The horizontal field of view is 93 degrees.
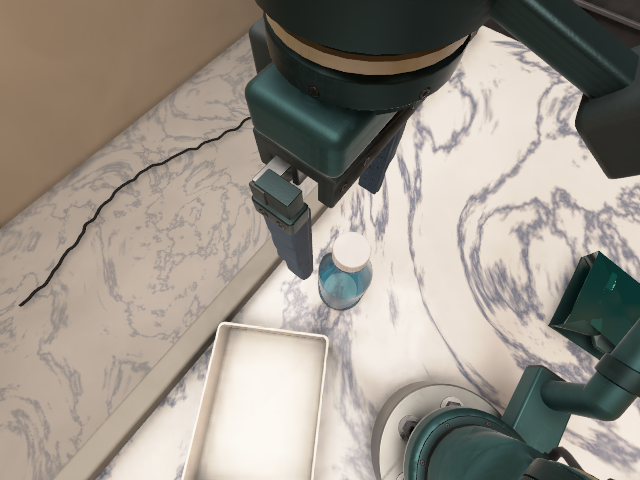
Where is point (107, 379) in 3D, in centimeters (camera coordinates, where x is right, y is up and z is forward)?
(-75.2, -49.4, 107.9)

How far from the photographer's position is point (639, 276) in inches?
16.60

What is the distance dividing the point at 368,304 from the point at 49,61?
1.450m

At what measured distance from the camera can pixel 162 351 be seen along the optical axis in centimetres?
111.3

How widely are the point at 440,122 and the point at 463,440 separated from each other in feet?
1.524

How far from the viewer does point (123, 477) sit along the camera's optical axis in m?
0.338

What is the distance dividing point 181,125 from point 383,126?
1637 mm

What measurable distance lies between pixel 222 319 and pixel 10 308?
1.339 metres

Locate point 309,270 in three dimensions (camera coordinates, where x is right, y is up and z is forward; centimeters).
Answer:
(-0.7, -2.1, 21.0)

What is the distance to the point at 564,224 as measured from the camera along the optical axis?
0.451 m

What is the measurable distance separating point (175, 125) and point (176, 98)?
0.176 meters

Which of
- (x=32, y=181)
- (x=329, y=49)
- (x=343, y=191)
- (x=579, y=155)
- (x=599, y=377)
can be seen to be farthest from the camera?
(x=32, y=181)

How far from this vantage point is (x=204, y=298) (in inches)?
46.62

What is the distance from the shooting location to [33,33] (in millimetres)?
1025

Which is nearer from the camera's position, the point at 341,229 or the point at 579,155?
the point at 341,229

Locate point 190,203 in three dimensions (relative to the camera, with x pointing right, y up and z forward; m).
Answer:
(-0.567, 0.160, 1.336)

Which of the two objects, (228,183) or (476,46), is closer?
(476,46)

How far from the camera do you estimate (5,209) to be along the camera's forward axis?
1.264 meters

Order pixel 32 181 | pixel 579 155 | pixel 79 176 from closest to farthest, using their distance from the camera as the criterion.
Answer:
1. pixel 579 155
2. pixel 32 181
3. pixel 79 176

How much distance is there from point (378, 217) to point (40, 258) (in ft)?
4.797

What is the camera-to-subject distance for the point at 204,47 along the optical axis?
1.571m

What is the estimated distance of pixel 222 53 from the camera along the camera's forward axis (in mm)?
1676

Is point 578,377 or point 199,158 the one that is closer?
point 578,377
